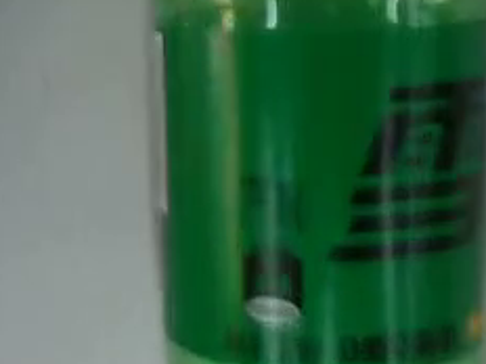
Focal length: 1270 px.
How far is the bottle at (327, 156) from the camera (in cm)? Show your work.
Real size ≈ 5.6 cm
Opposite edges: (168, 156), (482, 156)
Apparent size = 482 - 168 = 314 px
Depth = focal length · real size / apparent size = 1270 · 5.6 / 314 = 22.6 cm
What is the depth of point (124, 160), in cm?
28.3
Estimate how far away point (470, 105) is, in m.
0.227
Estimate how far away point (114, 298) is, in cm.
28.9
